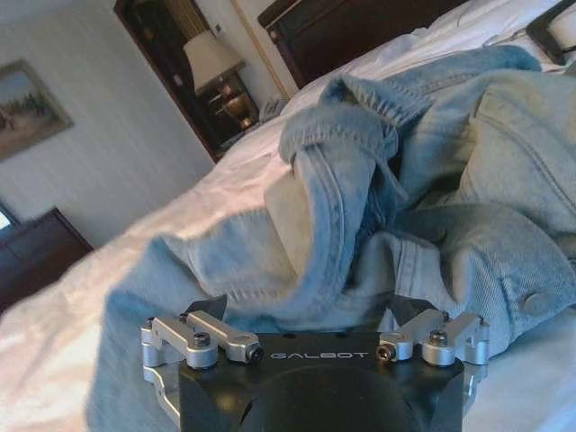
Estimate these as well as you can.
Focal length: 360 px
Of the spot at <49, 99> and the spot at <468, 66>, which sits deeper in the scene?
The spot at <49, 99>

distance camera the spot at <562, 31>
Approximately 67.4cm

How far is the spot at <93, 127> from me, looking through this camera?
Approximately 321.2cm

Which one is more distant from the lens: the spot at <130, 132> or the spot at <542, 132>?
The spot at <130, 132>

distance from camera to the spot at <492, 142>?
Approximately 29.7cm

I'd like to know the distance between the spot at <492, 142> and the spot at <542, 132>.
Approximately 3.5cm

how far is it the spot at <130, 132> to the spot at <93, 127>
Approximately 31.9cm

